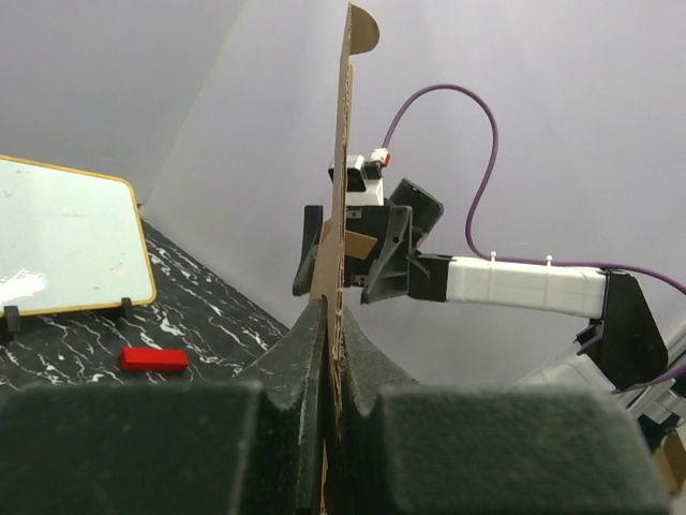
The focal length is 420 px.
Q: the depth at pixel (x=372, y=69)? Answer in centimetres. Round it.
A: 79
Q: How far from the camera would you say pixel (x=104, y=65) is? Answer in centimetres. Round it.
A: 68
Q: Work out which of pixel (x=179, y=246) and pixel (x=109, y=336) is closer to the camera.
A: pixel (x=109, y=336)
Q: Check which of pixel (x=658, y=229) and pixel (x=240, y=142) is farther from the camera.
A: pixel (x=240, y=142)
Q: Is pixel (x=361, y=226) less than 40 cm away from where the picture was taken?
A: No
